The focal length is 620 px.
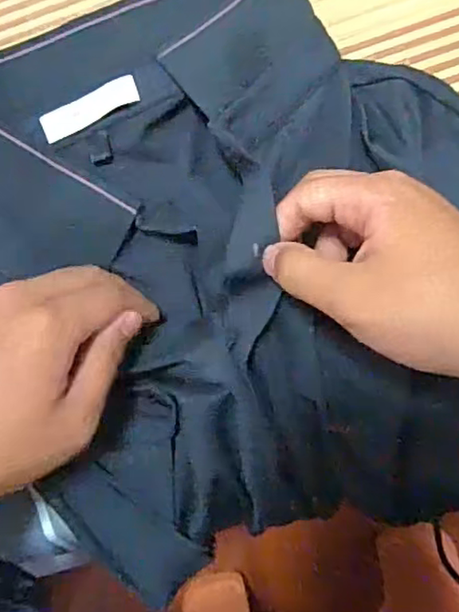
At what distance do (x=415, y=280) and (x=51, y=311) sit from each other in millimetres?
143

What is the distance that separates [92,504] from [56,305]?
133mm

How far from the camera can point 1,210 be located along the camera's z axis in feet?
1.072

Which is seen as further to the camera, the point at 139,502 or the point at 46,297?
the point at 139,502

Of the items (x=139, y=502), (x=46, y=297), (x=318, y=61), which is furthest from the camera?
(x=139, y=502)

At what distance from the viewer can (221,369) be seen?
12.08 inches

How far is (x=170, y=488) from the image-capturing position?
344 mm

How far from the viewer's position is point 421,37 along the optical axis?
32.4 cm

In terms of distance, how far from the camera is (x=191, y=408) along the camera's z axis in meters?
0.318

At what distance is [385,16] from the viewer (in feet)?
1.069

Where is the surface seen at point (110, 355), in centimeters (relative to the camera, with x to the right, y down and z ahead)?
(-5.4, 2.1, 28.2)

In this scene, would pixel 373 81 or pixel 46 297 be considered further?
pixel 373 81

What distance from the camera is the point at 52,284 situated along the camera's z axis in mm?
271

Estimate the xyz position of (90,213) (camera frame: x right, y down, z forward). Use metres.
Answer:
(-0.076, -0.051, 0.329)

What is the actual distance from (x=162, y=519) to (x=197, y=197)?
6.72 inches

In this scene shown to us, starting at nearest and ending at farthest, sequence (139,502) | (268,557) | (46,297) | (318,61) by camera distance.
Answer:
(46,297)
(318,61)
(139,502)
(268,557)

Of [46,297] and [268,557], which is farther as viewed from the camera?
[268,557]

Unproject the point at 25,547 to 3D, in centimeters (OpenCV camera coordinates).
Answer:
(-11.4, 12.9, 35.9)

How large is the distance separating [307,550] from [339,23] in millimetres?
696

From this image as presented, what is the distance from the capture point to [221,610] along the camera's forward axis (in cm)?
76.3

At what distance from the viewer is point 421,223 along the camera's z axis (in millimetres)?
241

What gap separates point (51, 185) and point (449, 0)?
0.237 metres

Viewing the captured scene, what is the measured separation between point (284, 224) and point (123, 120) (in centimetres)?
11.5
